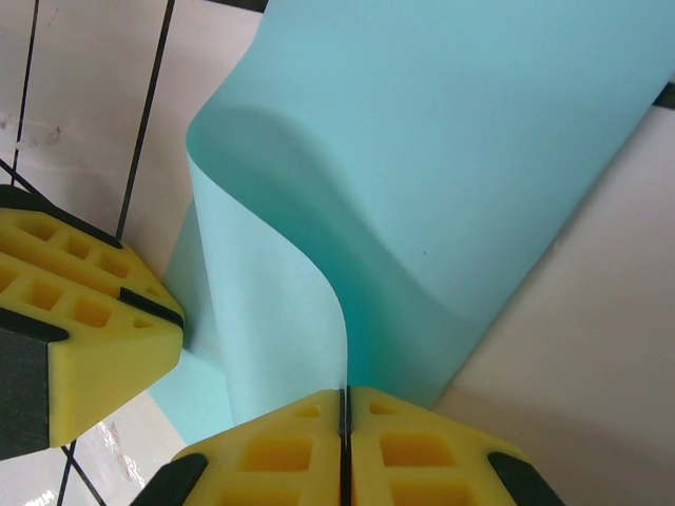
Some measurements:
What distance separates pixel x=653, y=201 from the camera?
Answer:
2.7 in
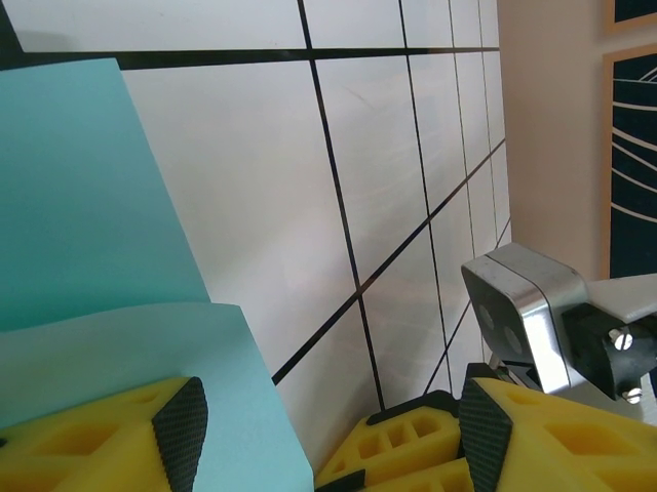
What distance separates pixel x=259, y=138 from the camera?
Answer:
5.0 in
